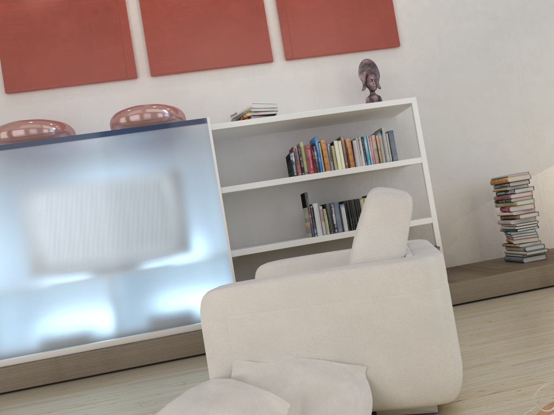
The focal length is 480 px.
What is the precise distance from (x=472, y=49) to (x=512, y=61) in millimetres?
387

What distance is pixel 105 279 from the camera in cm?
311

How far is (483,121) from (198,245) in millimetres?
2746

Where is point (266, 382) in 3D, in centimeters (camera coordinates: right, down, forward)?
(-4, 62, 171)

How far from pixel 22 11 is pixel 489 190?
4.11 metres

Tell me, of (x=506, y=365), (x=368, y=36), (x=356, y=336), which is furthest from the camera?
(x=368, y=36)

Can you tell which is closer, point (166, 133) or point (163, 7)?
point (166, 133)

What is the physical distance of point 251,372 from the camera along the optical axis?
1741 millimetres

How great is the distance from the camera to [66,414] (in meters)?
2.41

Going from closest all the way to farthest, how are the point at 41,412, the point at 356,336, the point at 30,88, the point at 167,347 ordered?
the point at 356,336 → the point at 41,412 → the point at 167,347 → the point at 30,88

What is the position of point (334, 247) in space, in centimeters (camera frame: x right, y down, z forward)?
(48, 34, 400)

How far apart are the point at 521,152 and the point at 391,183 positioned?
123 cm

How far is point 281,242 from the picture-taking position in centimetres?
357

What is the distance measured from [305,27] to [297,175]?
53.4 inches

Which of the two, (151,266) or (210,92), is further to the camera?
(210,92)

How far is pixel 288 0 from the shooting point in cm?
402

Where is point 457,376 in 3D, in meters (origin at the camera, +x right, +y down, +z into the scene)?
(0.62, 0.58, 1.65)

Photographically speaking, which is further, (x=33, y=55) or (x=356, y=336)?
(x=33, y=55)

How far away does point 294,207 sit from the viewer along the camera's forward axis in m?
3.97

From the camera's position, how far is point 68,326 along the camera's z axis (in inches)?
121

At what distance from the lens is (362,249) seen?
182cm

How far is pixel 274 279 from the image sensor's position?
1.76 m

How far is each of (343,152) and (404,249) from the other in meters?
1.96
